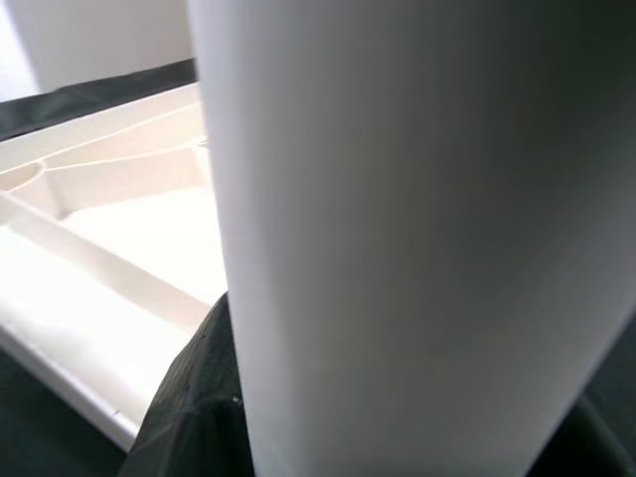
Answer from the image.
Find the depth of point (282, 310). 6.0 centimeters
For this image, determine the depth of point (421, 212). 4.8 centimeters
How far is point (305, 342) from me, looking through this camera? 6.1 centimeters
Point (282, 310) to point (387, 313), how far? 1.6 centimeters
